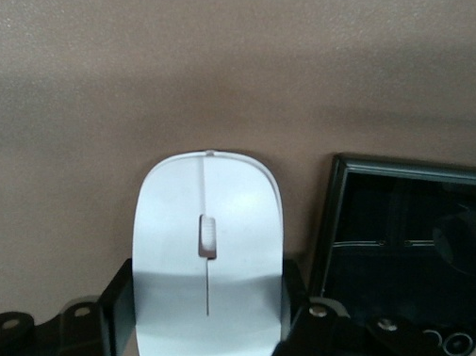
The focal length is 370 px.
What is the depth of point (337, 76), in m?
0.14
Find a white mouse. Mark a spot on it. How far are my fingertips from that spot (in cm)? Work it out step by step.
Where the fingertips would meet: pixel (210, 289), depth ~ 16.4 cm
White mouse: pixel (207, 256), depth ~ 14.1 cm
Ahead = object depth - fingertip depth = 14.1 - 16.4 = -2.3 cm
Right of the fingertips ~ 0.1 cm
Down from the fingertips ~ -2.2 cm
Distance = sqrt(ahead**2 + right**2 + down**2) = sqrt((-2.3)**2 + 0.1**2 + (-2.2)**2) = 3.2 cm
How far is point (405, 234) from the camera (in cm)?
14.0
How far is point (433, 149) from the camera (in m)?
0.15
